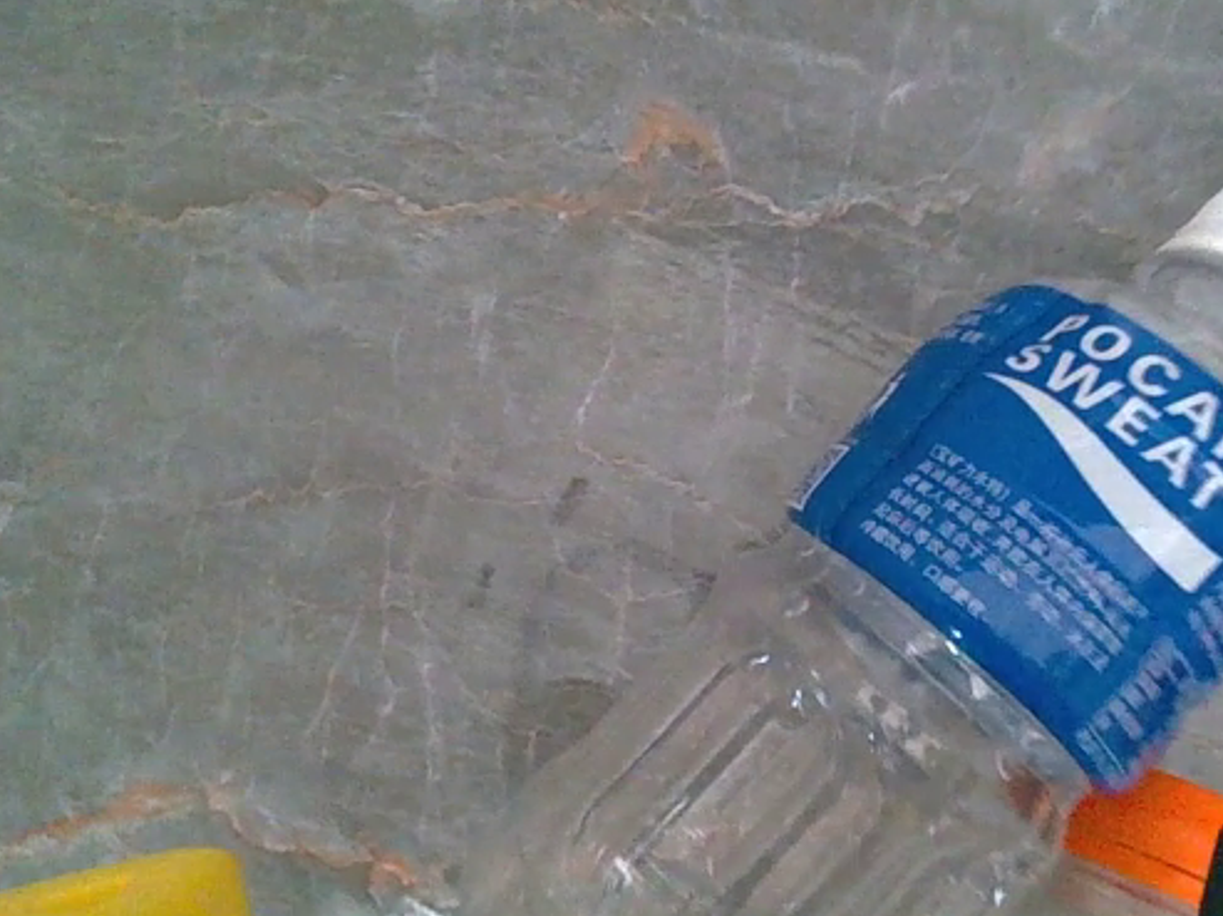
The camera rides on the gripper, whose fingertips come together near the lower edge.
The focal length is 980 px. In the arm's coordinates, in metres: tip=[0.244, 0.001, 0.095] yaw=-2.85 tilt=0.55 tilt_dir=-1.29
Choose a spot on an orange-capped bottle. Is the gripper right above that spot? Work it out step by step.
Orange-capped bottle: pixel (1147, 827)
Where the gripper would land: (724, 810)
Gap right in the image ≈ 0.061 m
Gap up in the image ≈ -0.008 m
Image right, in the arm's axes = (cos(yaw), sin(yaw)) = (cos(-2.85), sin(-2.85)) = (-0.958, -0.287)
Image up, in the arm's axes = (-sin(yaw), cos(yaw)) = (0.287, -0.958)
Move = gap right × image right + gap up × image up = 0.061 × (-0.958, -0.287) + (-0.008) × (0.287, -0.958) = (-0.061, -0.010) m
Goal = tip + move = (0.244, 0.001) + (-0.061, -0.010) = (0.183, -0.009) m
Length of the move = √((-0.061)² + (-0.010)²) = 0.062 m
Lined up (within 0.02 m)? 0.062 ≥ 0.02, so no
